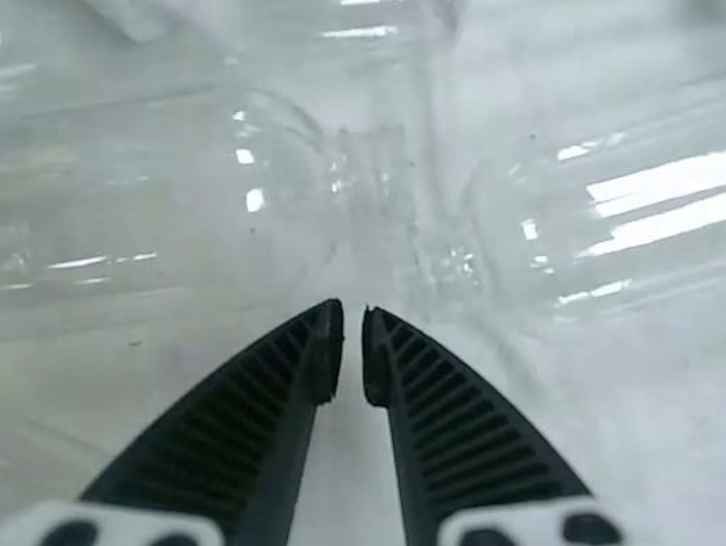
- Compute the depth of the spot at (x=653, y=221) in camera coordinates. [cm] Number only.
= 13.9
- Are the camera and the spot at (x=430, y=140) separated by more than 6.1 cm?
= yep
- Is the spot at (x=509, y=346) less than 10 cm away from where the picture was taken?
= nope
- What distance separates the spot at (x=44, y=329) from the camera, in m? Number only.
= 0.145
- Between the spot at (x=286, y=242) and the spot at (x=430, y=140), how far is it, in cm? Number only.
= 4.0
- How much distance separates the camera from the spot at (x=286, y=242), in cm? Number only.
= 14.2
